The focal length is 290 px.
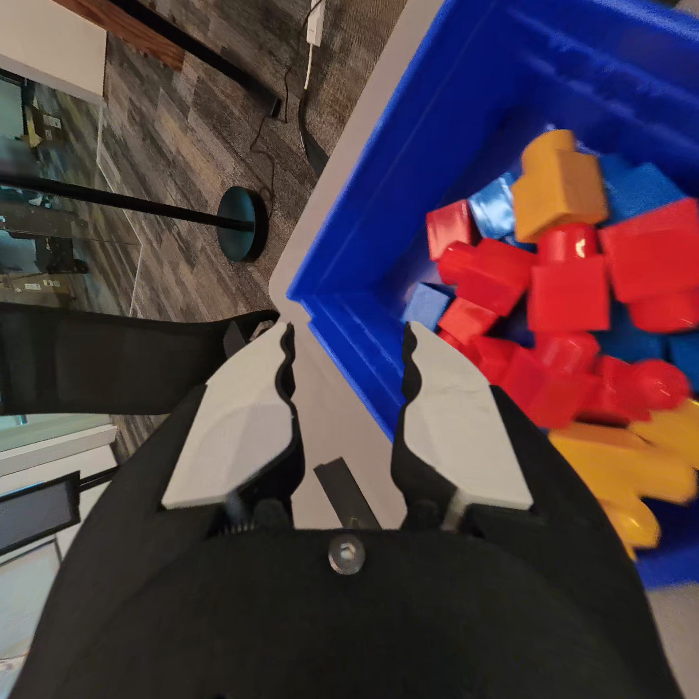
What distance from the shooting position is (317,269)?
9.36 inches

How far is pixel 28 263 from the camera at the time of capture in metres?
3.767

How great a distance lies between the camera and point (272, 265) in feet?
4.952

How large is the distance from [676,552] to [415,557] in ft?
0.682

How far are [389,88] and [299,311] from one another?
0.247m

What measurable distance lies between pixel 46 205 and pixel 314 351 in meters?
5.125

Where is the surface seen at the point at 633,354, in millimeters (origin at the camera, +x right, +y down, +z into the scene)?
(163, 3, 168)

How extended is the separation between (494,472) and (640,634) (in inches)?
1.14

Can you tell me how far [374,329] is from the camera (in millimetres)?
266

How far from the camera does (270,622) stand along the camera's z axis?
4.2 cm

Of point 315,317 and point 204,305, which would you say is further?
point 204,305

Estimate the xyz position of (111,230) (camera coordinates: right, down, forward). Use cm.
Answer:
(-243.5, -121.5, 299.7)

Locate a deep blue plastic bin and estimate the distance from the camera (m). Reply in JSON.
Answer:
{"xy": [378, 212], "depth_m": 0.223}

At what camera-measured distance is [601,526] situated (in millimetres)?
57

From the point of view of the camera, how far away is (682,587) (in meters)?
0.194

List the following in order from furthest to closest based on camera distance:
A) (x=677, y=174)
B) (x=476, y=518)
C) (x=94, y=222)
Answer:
(x=94, y=222) > (x=677, y=174) > (x=476, y=518)

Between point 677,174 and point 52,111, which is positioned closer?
point 677,174

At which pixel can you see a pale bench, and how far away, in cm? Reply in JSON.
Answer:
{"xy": [329, 435], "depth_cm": 44.8}

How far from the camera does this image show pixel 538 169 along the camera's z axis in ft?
0.550
